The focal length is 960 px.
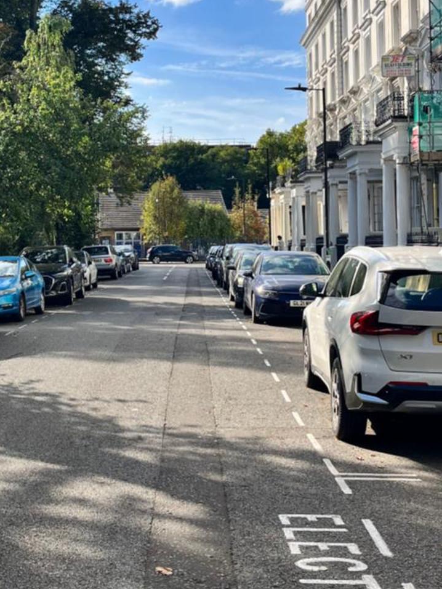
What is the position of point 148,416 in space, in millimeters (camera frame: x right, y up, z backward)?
(-765, -1262, -10055)

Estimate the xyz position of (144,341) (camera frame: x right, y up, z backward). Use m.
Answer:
(-1.39, -0.84, -17.46)

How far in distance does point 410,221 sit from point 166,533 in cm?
3149

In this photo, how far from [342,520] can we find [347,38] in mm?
50943

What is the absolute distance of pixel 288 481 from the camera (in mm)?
7353

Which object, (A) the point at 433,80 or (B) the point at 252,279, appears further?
(A) the point at 433,80

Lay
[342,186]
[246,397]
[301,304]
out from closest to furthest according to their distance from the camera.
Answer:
[246,397] < [301,304] < [342,186]

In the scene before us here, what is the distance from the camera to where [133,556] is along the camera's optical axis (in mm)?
5537

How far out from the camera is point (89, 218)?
53141 mm

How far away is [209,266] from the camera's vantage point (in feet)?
172

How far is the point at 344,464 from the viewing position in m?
7.95

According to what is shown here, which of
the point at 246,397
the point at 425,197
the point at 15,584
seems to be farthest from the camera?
the point at 425,197

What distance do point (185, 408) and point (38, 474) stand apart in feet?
10.8

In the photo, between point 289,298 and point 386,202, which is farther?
point 386,202

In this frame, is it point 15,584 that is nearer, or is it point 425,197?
point 15,584

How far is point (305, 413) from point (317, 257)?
1221 cm

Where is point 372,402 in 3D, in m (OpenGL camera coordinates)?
(1.25, -0.89, -8.23)

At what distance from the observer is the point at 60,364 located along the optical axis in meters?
14.1

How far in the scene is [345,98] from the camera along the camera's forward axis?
54684 mm

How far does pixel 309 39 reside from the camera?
70264 millimetres

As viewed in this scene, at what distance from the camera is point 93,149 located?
38.4 metres

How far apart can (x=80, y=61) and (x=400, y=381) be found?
4173 cm

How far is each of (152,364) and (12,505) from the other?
778 cm
